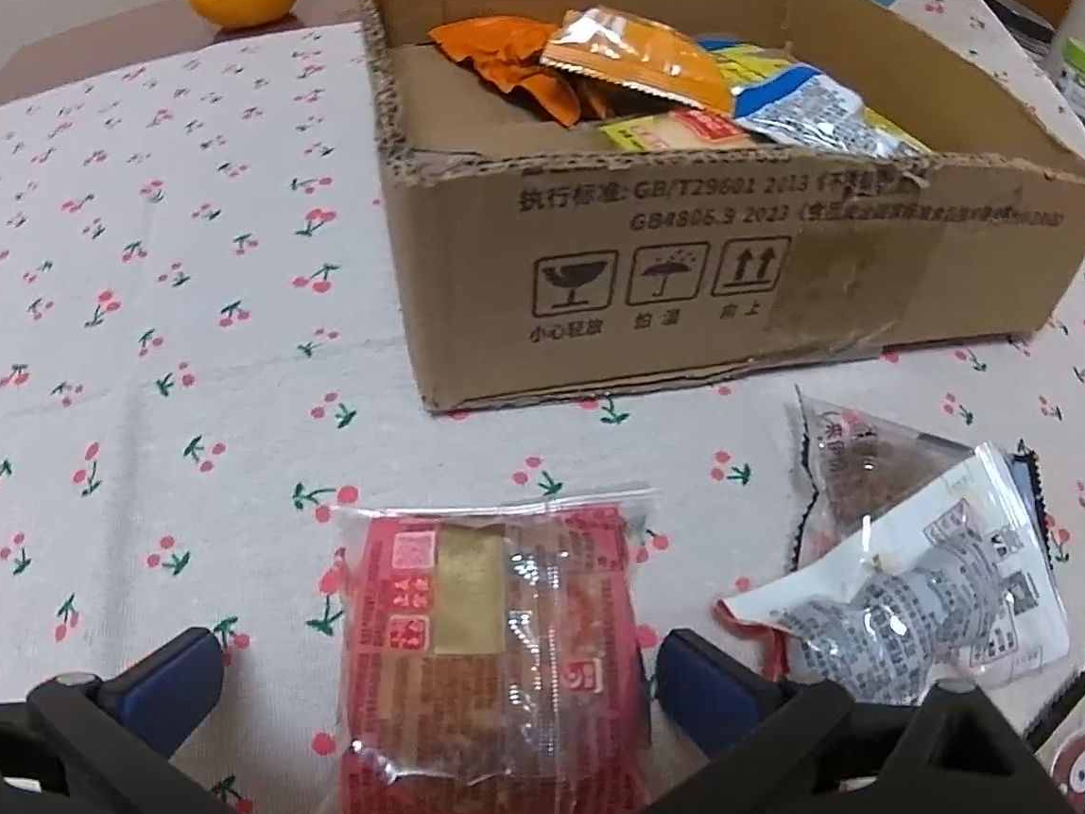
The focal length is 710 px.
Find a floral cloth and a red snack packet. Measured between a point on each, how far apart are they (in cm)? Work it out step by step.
Floral cloth: at (82, 417), depth ≈ 20.2 cm
Red snack packet: at (492, 664), depth ≈ 13.2 cm
Difference across the image ≈ 13.4 cm
Depth difference = 20.2 − 13.2 = 7.0 cm
Total distance = √(difference across the image² + depth difference²) = √(13.4² + 7.0²) = 15.1 cm
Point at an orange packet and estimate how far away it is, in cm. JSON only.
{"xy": [608, 45], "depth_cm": 22.5}
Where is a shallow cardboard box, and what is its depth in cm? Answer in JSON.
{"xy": [555, 263], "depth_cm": 15.3}
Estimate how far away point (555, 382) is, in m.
0.190
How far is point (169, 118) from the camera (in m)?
0.315
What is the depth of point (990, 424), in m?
0.186
